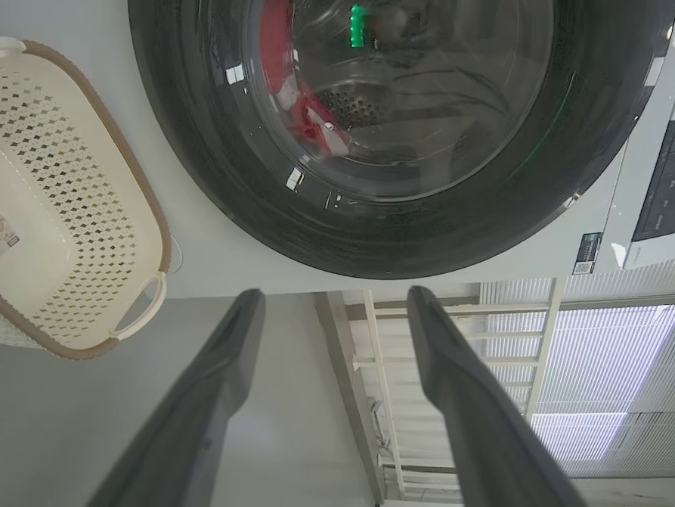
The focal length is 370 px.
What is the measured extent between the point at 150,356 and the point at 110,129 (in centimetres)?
41.0

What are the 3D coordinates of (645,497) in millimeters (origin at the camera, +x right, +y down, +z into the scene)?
(1814, 1437, 2119)

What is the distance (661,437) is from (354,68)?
100.65 inches

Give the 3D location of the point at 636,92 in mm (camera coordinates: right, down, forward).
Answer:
(265, -142, 311)

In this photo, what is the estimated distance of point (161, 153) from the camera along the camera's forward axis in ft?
1.483

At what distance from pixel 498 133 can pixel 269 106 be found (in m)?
0.258

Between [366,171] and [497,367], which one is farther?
[497,367]

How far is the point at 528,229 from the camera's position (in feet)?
1.314

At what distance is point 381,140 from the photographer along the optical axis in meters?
0.465

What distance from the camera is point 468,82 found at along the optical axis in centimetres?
39.1

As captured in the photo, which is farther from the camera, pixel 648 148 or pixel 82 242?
pixel 82 242

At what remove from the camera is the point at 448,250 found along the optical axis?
0.436m

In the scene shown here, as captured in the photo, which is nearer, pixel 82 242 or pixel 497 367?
pixel 82 242

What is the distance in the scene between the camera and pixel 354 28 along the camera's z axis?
1.341ft

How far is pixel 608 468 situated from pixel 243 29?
9.465 feet

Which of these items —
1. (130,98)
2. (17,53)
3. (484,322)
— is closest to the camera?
(17,53)

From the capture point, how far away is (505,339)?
1.686 metres

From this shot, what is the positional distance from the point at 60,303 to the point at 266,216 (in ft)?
0.935

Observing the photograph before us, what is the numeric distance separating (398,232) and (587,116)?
0.219 m

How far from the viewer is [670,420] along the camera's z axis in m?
1.824

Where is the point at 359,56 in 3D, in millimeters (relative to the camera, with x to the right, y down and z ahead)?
(26, -235, 425)

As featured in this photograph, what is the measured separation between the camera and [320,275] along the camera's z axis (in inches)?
21.25

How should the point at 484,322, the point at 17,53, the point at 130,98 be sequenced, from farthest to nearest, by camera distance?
the point at 484,322, the point at 130,98, the point at 17,53
